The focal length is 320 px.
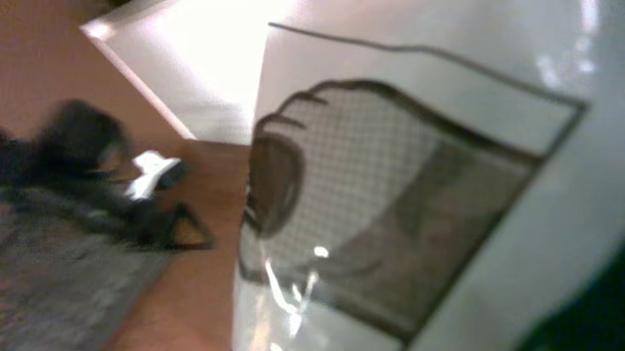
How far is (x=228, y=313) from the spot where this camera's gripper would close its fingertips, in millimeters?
482

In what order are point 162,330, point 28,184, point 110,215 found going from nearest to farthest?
point 28,184 → point 110,215 → point 162,330

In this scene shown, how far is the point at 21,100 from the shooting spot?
0.752 meters

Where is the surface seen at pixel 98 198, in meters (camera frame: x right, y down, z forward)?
(-0.241, 0.027, 0.358)

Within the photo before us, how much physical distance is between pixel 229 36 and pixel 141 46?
0.989 ft

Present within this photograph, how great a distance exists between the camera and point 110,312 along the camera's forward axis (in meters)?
0.597

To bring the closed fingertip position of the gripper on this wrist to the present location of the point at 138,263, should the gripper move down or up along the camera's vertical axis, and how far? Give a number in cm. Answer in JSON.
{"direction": "down", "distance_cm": 14.4}

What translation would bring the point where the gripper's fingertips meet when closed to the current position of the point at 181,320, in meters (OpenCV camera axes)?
(-0.223, 0.219, 0.451)

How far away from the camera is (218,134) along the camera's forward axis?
883mm

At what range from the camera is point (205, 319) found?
52.7cm

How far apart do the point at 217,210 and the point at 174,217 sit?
33.3 centimetres

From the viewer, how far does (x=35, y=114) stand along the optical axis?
30.41 inches

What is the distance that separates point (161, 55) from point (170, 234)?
1.672ft

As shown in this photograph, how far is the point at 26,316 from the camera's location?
494mm

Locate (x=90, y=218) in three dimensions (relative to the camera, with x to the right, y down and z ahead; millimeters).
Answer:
(-244, 50, 349)

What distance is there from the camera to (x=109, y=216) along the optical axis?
0.360m

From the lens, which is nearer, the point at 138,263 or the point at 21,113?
the point at 138,263

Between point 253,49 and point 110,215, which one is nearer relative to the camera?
point 110,215

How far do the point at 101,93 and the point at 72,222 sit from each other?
0.665 metres

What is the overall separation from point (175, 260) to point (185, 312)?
5.28 inches

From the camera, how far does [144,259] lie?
0.636 metres

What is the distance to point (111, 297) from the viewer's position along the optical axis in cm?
59.6

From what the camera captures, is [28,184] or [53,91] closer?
[28,184]

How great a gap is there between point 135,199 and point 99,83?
0.658m

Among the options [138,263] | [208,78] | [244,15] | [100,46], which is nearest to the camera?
[244,15]

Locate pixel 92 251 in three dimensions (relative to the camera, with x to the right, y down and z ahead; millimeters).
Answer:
(-387, 137, 558)
